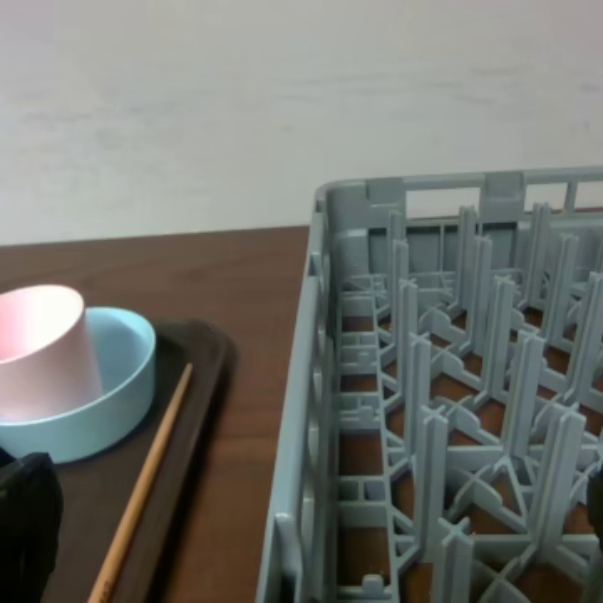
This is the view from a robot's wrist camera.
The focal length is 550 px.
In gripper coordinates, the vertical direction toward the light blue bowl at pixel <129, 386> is down.
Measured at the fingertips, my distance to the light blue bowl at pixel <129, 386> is 10.0 inches.
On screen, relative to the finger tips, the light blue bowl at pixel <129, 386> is higher.
